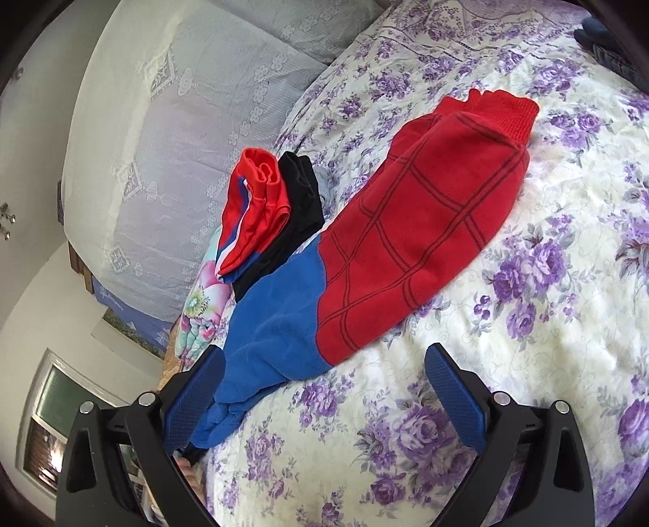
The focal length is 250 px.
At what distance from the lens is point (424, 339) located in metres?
0.12

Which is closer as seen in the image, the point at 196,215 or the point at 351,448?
the point at 351,448

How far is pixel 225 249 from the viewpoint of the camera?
0.47 m

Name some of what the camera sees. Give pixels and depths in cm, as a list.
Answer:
- pants [410, 226]: 15.2 cm

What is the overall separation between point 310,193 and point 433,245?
280mm

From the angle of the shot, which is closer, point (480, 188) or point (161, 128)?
point (480, 188)

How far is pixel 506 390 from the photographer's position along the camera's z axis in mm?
72

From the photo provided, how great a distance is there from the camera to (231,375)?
0.848 ft

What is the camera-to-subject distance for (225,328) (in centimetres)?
55.4

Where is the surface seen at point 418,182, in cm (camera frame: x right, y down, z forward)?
(5.9, -6.0, 14.4)

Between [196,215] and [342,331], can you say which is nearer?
[342,331]

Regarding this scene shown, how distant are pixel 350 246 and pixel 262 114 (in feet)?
1.93

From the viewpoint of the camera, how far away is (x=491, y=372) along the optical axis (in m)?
0.08

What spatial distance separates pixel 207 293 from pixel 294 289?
44.2 centimetres

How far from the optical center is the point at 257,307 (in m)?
0.33

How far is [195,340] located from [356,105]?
765 millimetres

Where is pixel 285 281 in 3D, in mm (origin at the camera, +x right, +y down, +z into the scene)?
(-49, 6, 297)

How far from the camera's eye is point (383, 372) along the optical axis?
0.14m
